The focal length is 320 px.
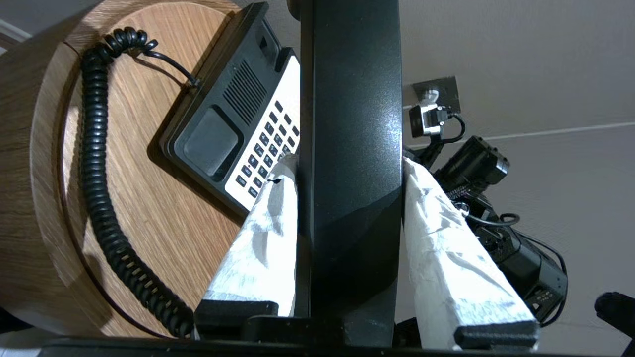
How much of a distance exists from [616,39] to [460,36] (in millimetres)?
270

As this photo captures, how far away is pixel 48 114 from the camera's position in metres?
0.217

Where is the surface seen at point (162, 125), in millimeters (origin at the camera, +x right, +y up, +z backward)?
(-143, 53, -292)

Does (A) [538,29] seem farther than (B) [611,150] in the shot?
No

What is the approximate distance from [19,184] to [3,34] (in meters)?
0.608

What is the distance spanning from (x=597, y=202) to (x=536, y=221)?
133 mm

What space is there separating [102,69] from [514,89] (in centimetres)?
76.5

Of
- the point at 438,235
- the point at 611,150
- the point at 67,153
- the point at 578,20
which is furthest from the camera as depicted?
the point at 611,150

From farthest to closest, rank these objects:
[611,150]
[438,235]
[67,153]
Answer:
[611,150] > [67,153] > [438,235]

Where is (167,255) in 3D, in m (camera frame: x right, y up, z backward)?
(-0.144, -0.068, -0.304)

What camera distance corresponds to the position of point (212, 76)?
12.20 inches

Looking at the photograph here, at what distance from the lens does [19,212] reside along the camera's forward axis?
21.3 centimetres

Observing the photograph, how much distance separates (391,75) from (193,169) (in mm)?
236

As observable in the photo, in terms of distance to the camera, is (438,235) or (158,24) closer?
(438,235)

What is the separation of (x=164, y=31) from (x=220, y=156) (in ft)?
0.423

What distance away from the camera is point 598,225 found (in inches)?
28.94

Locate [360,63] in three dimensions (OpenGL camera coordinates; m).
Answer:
(0.012, 0.035, -0.094)

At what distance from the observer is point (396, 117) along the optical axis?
0.094 metres

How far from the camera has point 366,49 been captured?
0.095 m

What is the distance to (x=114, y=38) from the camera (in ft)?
0.827

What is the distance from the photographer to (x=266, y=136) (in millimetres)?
369

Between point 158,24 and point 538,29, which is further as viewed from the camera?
point 538,29

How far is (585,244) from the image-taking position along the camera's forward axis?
73.2cm
